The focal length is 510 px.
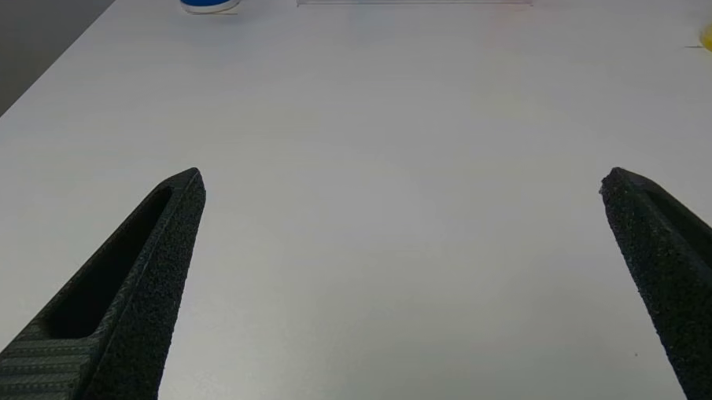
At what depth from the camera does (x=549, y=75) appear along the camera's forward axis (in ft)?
1.35

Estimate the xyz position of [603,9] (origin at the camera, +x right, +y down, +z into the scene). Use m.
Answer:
(0.249, -0.193, 0.503)

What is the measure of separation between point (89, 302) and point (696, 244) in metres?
0.11

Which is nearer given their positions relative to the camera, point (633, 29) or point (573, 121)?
point (573, 121)

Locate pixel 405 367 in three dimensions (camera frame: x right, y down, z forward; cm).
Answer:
(2.3, 7.6, 23.0)

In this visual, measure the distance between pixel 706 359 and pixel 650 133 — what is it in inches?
12.41

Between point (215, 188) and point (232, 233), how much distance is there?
42mm

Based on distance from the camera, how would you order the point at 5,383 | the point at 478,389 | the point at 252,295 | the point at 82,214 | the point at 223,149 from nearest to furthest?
the point at 5,383 → the point at 478,389 → the point at 252,295 → the point at 82,214 → the point at 223,149

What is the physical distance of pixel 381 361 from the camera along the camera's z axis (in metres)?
0.23

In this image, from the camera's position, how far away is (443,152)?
1.123 feet

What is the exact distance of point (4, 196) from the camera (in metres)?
0.33

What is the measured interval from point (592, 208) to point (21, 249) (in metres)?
0.33

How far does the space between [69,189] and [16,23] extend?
24.60 inches

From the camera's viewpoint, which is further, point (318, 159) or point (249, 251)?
point (318, 159)

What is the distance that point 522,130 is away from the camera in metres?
0.36

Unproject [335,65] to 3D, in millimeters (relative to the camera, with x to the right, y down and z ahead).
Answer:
(-17, -115, 433)

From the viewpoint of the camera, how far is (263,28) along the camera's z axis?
49.4 centimetres

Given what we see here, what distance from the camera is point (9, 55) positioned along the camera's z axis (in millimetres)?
824

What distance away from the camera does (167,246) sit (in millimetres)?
99

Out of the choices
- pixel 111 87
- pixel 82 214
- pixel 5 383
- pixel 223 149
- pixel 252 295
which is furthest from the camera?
pixel 111 87

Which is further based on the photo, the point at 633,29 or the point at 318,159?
the point at 633,29

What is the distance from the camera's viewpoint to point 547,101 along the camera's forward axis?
0.38 metres

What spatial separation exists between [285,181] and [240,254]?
0.207 ft
